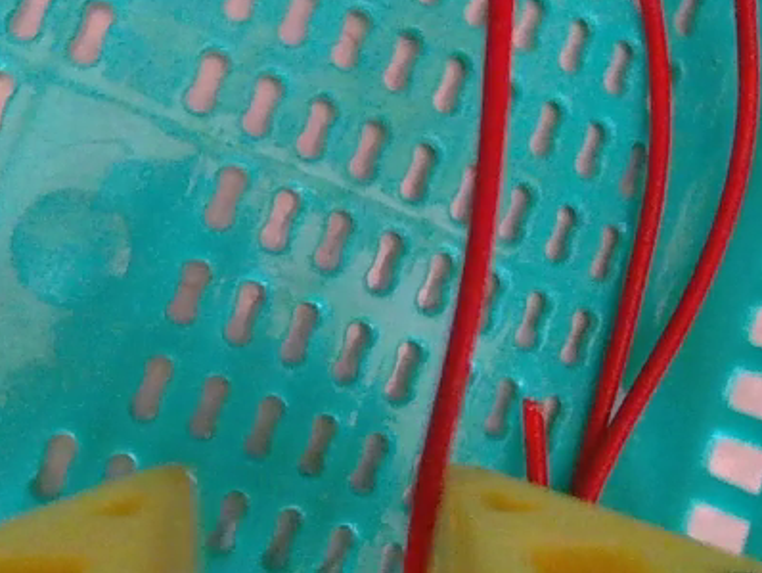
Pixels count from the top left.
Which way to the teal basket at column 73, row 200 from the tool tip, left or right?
Left.
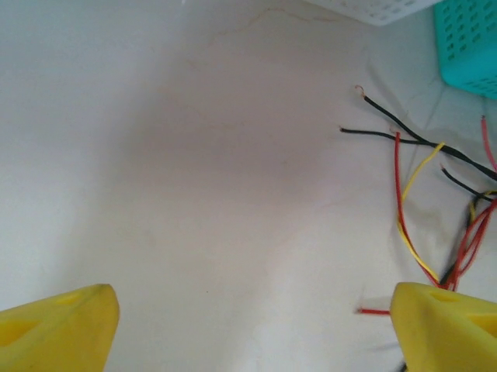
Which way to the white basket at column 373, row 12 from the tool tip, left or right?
Right.
